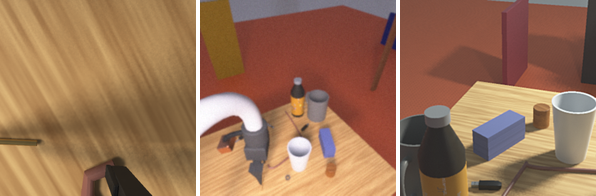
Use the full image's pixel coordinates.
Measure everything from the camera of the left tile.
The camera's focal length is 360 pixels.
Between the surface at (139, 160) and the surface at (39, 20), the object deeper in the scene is the surface at (139, 160).
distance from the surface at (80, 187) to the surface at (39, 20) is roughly 8.6 cm
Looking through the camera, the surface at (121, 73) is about 17.1 cm away.
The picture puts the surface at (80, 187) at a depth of 18.7 cm.
